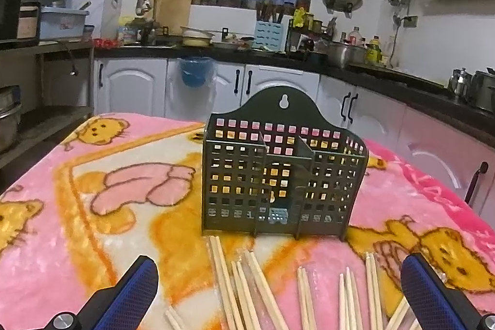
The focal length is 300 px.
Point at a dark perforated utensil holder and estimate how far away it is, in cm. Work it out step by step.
Pixel: (279, 170)
Edges: (203, 156), (366, 165)
Span in pixels = √((366 - 203)² + (165 - 156)²) = 163 px
Physical span ≈ 17.7 cm
Depth = focal length · physical span / span in pixels = 300 · 17.7 / 163 = 32.6 cm
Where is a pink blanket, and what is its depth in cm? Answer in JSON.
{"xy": [115, 193], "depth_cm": 36.8}
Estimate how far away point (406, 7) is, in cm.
156.3
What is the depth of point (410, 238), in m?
0.38
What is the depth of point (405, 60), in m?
1.62
